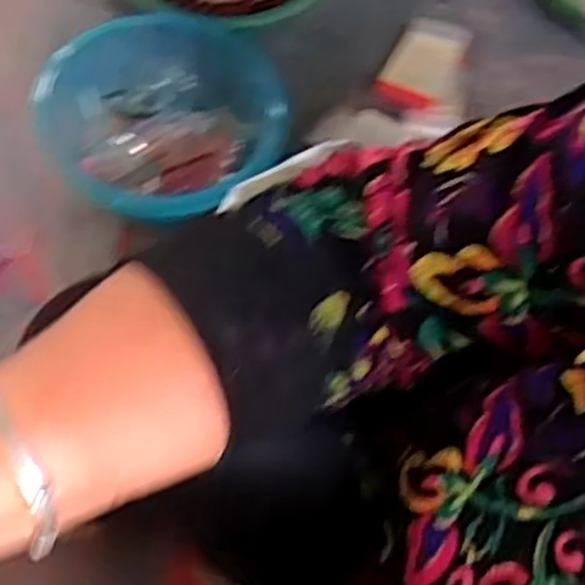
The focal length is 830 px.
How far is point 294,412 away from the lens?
0.368 meters

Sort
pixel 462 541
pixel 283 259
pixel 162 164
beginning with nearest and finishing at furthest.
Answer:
pixel 462 541
pixel 283 259
pixel 162 164

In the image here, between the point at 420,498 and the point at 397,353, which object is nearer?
the point at 420,498

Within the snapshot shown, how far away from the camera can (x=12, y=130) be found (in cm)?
107.8

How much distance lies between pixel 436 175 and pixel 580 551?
14.4cm

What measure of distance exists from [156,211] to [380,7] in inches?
14.95

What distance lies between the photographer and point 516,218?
0.981 feet

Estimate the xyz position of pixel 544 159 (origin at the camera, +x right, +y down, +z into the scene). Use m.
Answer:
(0.085, -0.046, 0.296)

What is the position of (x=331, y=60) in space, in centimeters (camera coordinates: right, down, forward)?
(4.0, -24.8, 88.5)

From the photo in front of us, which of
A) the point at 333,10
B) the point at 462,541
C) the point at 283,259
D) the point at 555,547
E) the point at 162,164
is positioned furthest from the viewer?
the point at 333,10

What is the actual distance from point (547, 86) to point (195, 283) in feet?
2.302

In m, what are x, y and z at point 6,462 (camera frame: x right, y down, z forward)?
(-0.096, 0.057, 0.273)

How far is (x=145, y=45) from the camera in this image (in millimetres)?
805

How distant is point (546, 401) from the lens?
0.293 m

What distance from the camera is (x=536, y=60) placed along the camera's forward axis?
930mm

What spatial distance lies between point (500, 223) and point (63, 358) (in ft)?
0.537

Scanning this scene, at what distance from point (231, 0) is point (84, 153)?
0.724ft

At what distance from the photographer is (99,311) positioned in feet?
1.036

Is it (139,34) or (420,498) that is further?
(139,34)

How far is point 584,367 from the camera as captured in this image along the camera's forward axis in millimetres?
278

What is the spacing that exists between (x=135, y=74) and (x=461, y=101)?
339mm

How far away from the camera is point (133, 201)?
27.50 inches
